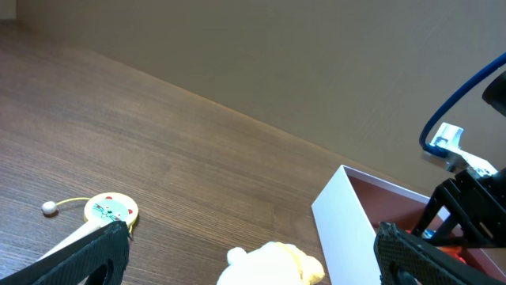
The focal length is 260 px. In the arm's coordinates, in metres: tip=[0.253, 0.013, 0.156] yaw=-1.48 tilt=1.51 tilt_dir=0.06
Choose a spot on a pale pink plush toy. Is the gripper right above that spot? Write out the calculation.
Pale pink plush toy: pixel (277, 264)
Spot straight below the gripper: below the image
Offset right in the image ≈ 0.065 m
Offset up in the image ≈ 0.069 m
Image right, in the arm's axes = (cos(yaw), sin(yaw)) = (cos(-1.48), sin(-1.48)) = (0.091, -0.996)
Image up, in the arm's axes = (-sin(yaw), cos(yaw)) = (0.996, 0.091)
Move = offset right × image right + offset up × image up = 0.065 × (0.091, -0.996) + 0.069 × (0.996, 0.091) = (0.075, -0.058) m
Target = tip + move = (0.253, 0.013) + (0.075, -0.058) = (0.328, -0.045) m
Distance to move = √(0.075² + (-0.058)²) = 0.095 m
Lined up (within 0.02 m)? 0.095 ≥ 0.02, so no
